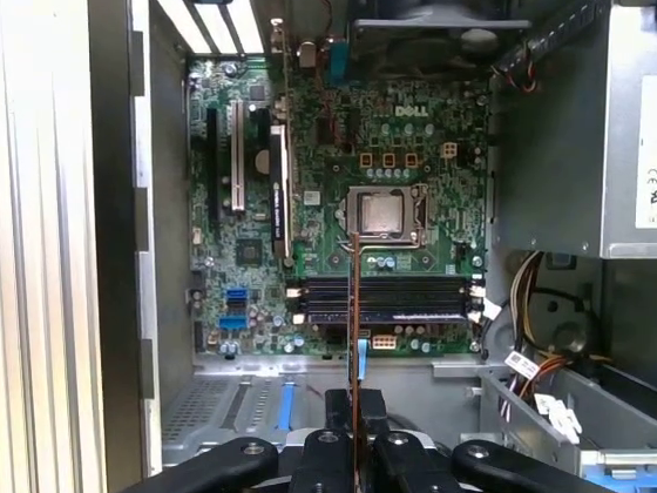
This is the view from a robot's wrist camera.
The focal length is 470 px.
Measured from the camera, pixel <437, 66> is 312 millimetres away.
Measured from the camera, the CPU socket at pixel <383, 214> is 383 millimetres away.
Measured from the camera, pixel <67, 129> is 383 millimetres away.
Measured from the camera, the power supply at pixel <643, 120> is 247 millimetres away.
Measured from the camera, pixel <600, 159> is 251 millimetres away.
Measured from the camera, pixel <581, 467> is 253 millimetres away.
